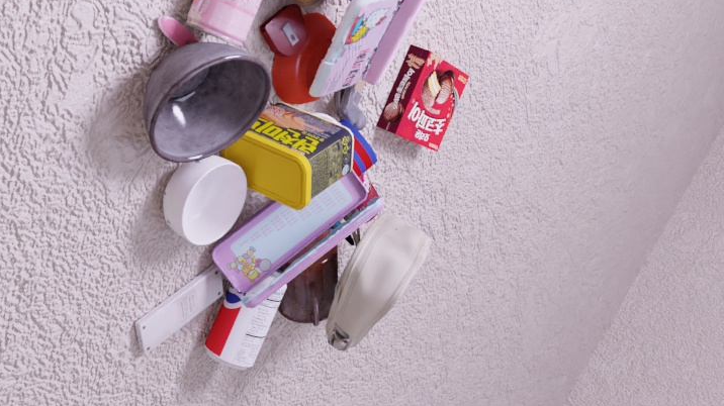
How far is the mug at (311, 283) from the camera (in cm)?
127.6
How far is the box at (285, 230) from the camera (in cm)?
114.7
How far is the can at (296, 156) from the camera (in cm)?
111.6
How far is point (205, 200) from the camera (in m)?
1.046
